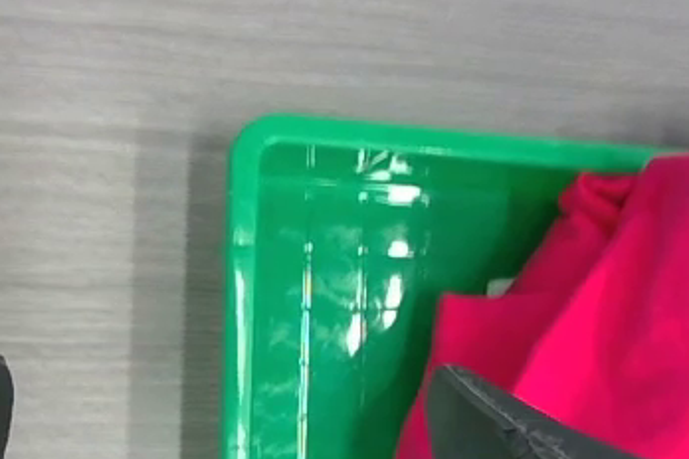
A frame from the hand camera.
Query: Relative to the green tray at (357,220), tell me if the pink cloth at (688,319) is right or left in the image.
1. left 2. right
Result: 2
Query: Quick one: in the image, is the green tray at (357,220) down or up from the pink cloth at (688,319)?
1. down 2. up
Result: 2
